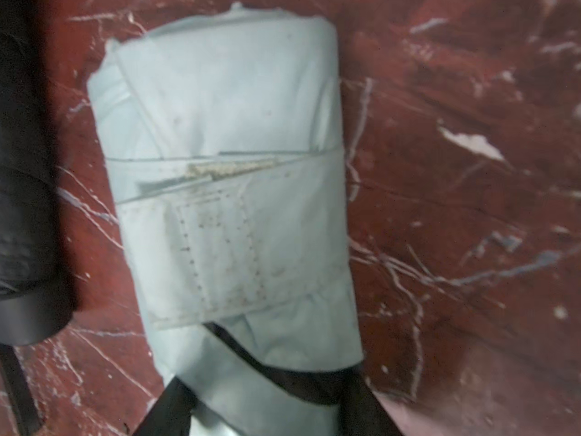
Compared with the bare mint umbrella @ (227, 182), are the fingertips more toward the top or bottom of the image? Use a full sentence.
The fingertips are closer to the bottom edge than the bare mint umbrella @ (227, 182).
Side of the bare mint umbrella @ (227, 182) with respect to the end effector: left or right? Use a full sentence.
Relative to the gripper, the bare mint umbrella @ (227, 182) is on the left.
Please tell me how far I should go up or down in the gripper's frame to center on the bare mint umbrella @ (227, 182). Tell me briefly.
It's 2.3 inches up in the gripper's frame.
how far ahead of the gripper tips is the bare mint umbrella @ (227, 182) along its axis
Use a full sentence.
In the gripper's forward direction, the gap from the tips to the bare mint umbrella @ (227, 182) measures 0.4 inches.
